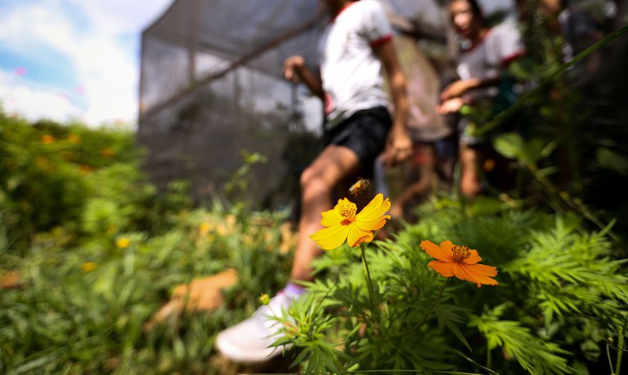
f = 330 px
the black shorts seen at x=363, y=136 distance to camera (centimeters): 93.0
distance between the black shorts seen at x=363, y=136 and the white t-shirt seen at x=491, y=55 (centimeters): 94.4
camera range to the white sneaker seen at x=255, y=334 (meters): 0.834
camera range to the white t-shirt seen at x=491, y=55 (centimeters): 147.1
